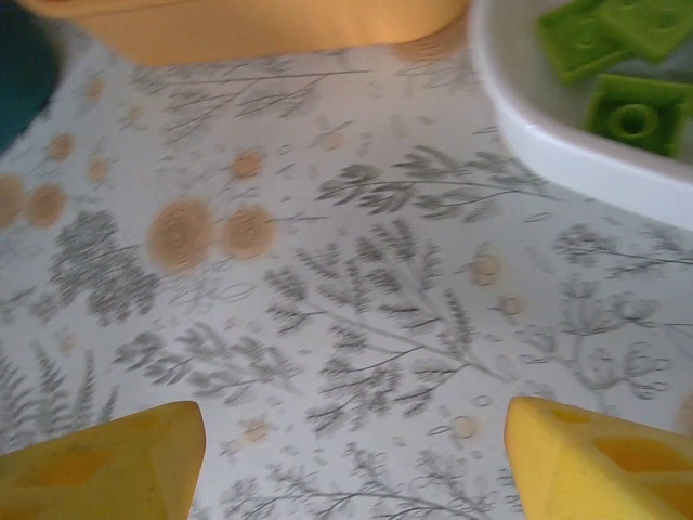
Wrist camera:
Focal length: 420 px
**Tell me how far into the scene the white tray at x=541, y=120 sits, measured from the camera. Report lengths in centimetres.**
About 12.5 cm.

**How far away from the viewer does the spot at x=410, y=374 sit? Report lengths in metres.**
Maybe 0.186 m.

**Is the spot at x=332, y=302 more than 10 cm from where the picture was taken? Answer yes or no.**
yes

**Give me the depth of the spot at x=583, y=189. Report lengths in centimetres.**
Looks like 15.9 cm.

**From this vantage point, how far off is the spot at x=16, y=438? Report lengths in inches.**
Looks like 9.4 in.

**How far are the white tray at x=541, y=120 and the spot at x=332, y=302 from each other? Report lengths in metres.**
0.118 m

